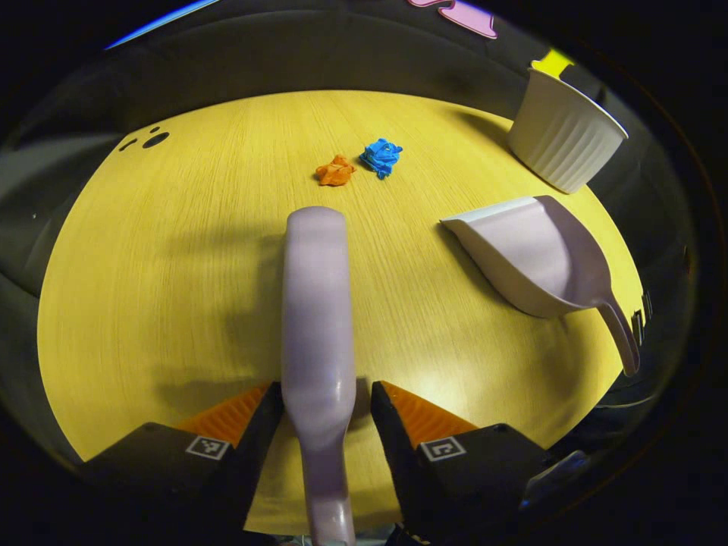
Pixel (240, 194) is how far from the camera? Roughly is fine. 21 centimetres.
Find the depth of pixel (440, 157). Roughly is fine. 29 centimetres.
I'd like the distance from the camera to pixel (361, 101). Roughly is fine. 35 centimetres.
